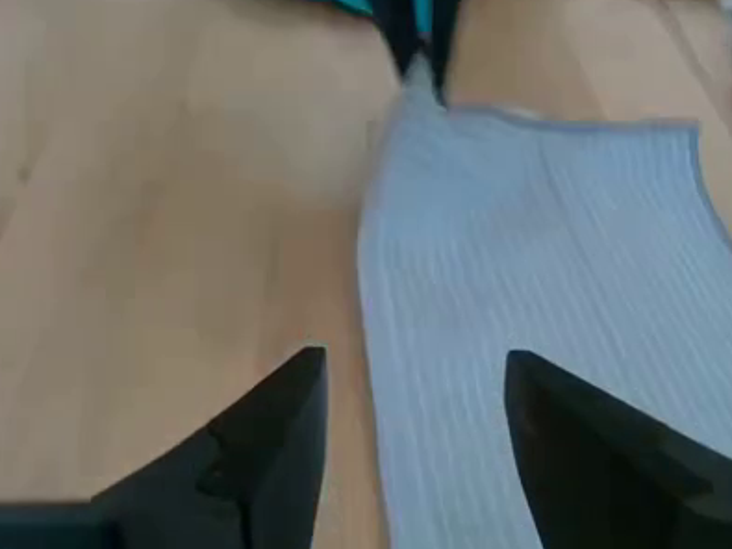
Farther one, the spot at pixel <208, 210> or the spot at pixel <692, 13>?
the spot at pixel <692, 13>
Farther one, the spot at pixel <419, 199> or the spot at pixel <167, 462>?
the spot at pixel <419, 199>
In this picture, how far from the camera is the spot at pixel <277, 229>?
24.5 centimetres
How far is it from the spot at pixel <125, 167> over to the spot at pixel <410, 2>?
13.1 centimetres
